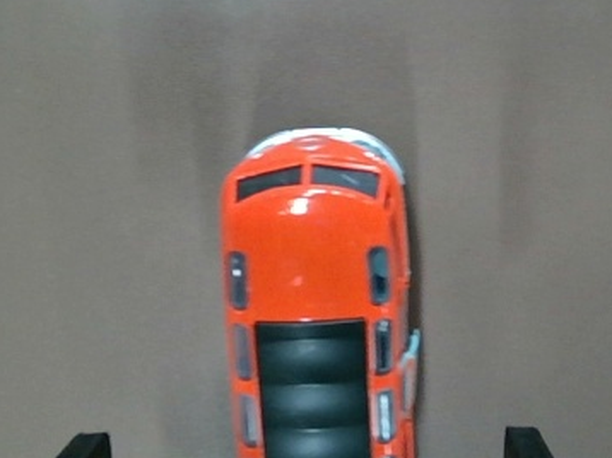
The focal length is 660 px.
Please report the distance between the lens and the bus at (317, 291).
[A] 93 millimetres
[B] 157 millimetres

B

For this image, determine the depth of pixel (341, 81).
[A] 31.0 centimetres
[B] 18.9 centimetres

B

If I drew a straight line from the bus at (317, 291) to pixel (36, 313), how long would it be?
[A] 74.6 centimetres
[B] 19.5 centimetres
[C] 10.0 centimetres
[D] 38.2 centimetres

C

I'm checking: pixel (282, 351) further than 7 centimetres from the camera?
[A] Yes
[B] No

A

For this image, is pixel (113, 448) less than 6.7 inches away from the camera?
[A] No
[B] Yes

A

